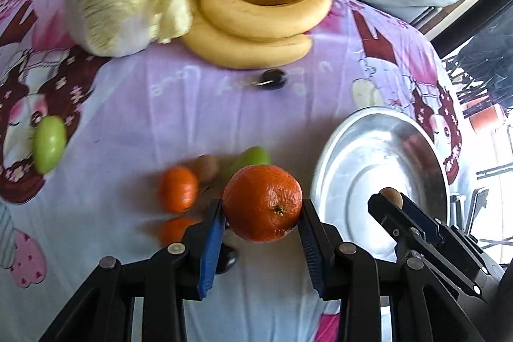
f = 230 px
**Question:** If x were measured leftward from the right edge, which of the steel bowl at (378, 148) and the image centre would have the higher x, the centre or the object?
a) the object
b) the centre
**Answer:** b)

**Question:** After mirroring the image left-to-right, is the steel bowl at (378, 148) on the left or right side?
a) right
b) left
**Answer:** b)

